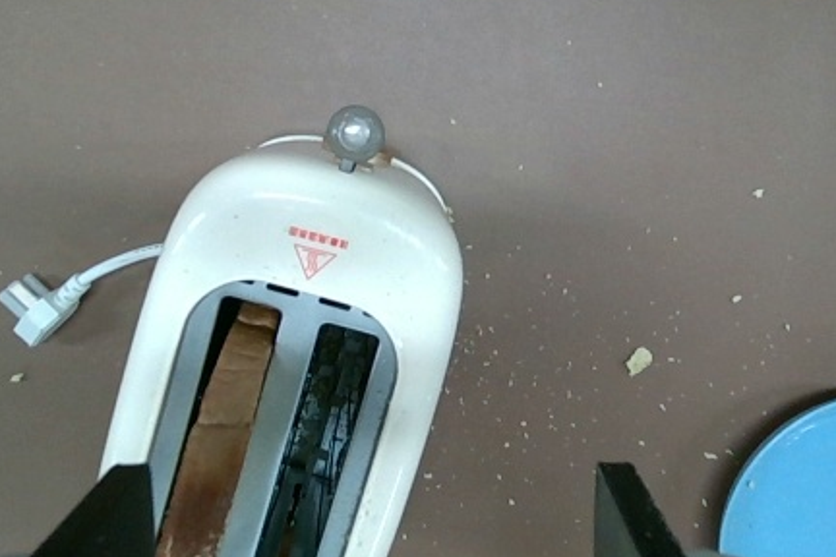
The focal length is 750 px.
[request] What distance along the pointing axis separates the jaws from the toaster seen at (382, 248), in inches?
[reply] 5.4 in
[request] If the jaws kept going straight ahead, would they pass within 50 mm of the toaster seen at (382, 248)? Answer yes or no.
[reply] Yes
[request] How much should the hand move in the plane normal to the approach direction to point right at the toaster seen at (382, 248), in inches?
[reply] 0.3 in left / 1.2 in up
